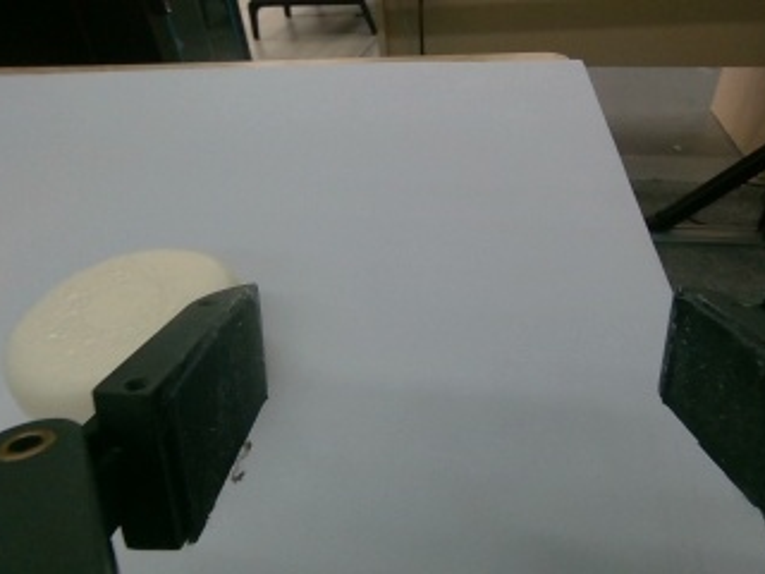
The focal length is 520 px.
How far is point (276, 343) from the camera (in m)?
0.178
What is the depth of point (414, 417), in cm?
14.9
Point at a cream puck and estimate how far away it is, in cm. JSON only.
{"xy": [96, 316], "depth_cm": 14.5}
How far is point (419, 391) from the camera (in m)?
0.156
